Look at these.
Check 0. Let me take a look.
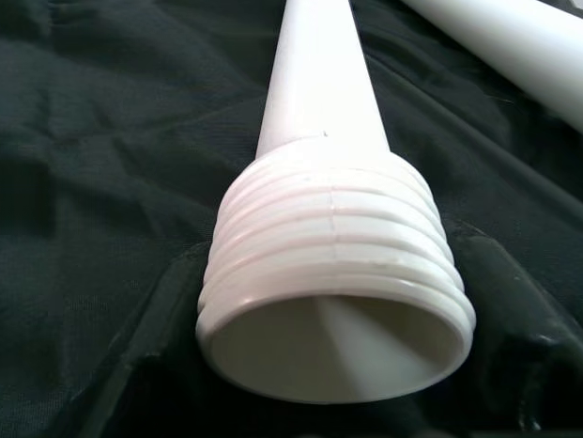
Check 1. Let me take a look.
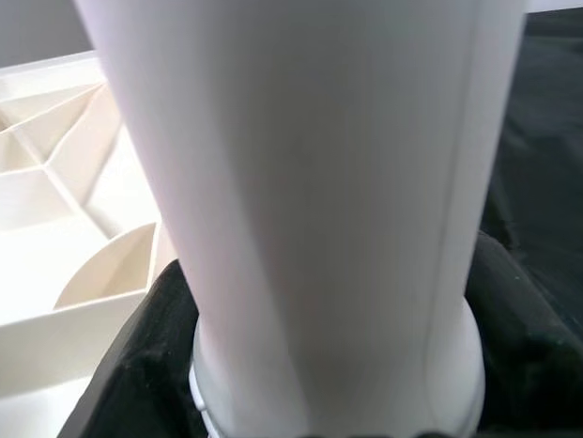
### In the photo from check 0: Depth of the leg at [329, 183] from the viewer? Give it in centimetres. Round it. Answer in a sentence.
It's about 6 cm away.

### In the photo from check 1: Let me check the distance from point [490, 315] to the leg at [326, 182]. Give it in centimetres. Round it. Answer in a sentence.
It comes to 4 cm.

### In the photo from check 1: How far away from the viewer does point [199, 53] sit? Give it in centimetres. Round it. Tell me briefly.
4 cm.

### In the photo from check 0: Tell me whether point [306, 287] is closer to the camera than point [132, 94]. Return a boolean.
true

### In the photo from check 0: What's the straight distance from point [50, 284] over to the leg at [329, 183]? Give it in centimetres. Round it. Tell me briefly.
About 7 cm.

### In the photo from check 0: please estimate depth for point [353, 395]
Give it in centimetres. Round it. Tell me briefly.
Maybe 7 cm.

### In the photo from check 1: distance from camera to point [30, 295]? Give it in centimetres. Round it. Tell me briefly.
17 cm or so.

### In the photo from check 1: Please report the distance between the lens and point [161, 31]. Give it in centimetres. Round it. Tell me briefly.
4 cm or so.

